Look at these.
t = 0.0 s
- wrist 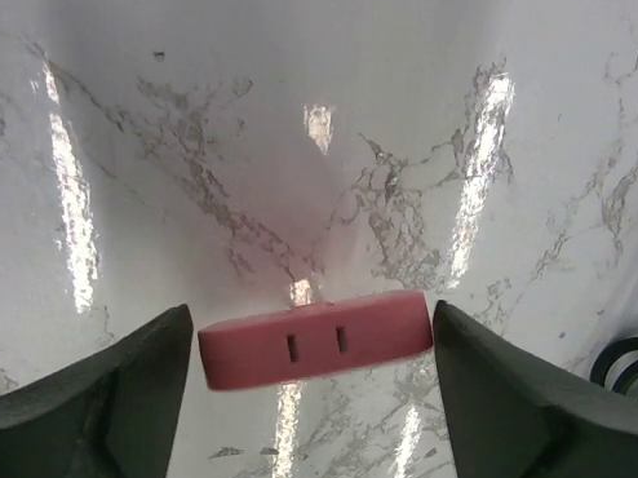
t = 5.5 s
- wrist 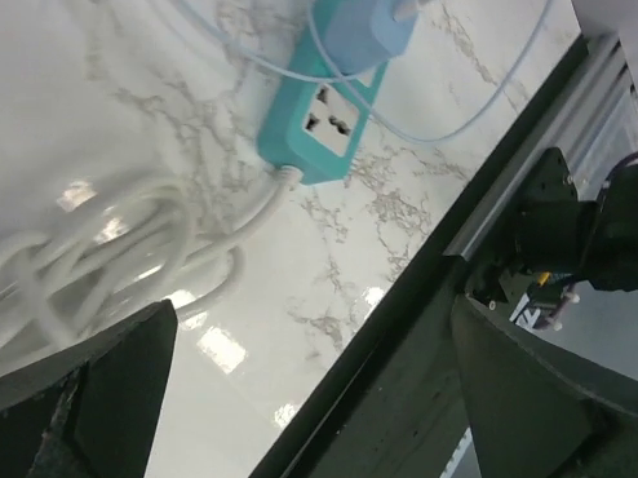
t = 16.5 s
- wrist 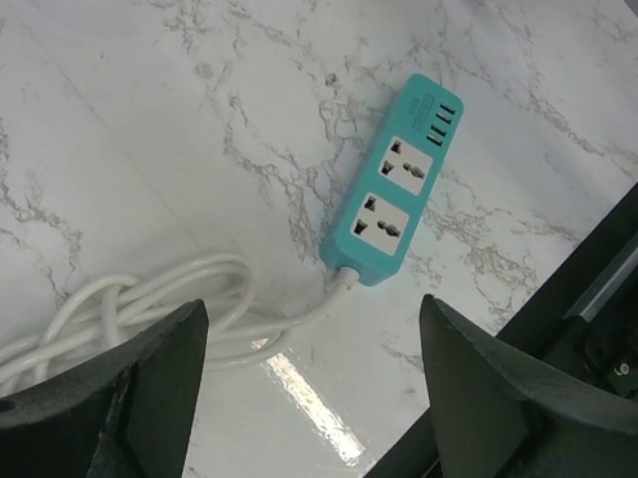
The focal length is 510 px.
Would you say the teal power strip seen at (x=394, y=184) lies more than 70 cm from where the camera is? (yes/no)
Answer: No
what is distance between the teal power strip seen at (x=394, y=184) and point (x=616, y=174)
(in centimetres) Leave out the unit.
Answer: 24.6
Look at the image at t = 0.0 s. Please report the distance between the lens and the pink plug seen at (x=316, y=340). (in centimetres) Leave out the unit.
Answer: 13.1
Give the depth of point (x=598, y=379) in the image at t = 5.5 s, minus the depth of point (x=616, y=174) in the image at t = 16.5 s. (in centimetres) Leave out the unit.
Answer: -37.0
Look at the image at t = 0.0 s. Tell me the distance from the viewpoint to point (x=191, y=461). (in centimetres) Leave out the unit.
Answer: 22.2
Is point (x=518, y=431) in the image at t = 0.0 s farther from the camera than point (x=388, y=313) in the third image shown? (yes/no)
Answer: No
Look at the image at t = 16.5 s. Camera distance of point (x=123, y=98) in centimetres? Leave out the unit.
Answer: 33.7
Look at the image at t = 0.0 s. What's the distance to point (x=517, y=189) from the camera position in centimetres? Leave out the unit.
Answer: 20.3
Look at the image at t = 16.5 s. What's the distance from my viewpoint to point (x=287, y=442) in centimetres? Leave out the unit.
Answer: 30.6
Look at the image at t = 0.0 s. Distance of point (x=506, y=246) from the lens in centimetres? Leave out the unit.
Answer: 21.6
